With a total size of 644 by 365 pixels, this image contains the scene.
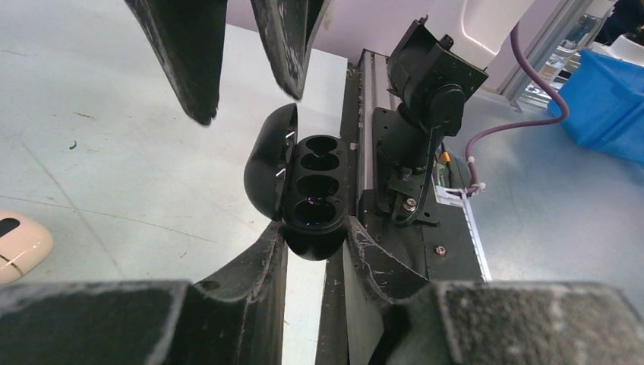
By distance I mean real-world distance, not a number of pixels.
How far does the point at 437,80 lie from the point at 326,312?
0.220 m

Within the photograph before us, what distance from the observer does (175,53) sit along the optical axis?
12.3 cm

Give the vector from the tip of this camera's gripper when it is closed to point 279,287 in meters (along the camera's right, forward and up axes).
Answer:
(-0.012, -0.042, -0.017)

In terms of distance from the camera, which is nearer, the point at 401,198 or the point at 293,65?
the point at 293,65

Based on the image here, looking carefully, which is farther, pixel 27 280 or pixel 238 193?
pixel 238 193

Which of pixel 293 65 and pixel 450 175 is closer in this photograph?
pixel 293 65

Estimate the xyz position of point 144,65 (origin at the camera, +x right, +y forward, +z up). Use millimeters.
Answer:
(-232, 419, 152)

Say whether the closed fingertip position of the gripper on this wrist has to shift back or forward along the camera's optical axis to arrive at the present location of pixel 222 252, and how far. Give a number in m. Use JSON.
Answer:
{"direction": "forward", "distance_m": 0.117}

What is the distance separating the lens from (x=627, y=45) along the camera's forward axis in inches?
37.28

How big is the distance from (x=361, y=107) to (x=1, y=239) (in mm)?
418

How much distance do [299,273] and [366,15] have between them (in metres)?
0.501

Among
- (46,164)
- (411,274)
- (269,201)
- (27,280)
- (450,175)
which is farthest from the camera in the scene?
(450,175)

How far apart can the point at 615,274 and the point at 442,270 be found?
8.84 inches

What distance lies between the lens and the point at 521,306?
1.31 inches

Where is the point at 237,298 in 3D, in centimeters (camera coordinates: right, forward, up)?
(-1.6, 6.0, -2.1)

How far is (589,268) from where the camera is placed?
14.05 inches

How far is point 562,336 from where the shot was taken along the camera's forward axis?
0.031 metres

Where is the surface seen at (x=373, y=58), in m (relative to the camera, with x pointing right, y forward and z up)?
(0.092, 0.615, 0.234)

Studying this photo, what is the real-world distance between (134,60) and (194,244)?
0.979 feet

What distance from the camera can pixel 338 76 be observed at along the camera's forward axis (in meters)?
0.533

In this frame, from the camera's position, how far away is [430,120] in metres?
0.311

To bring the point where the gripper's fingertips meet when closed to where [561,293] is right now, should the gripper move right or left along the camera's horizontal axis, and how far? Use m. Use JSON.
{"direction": "right", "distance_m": 0.028}

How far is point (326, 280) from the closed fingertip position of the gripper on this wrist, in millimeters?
144

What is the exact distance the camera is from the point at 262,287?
7.6 centimetres

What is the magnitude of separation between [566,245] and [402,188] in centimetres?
21.2

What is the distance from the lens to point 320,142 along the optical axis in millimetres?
140

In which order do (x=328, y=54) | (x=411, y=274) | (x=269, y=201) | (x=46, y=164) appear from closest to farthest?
(x=411, y=274), (x=269, y=201), (x=46, y=164), (x=328, y=54)
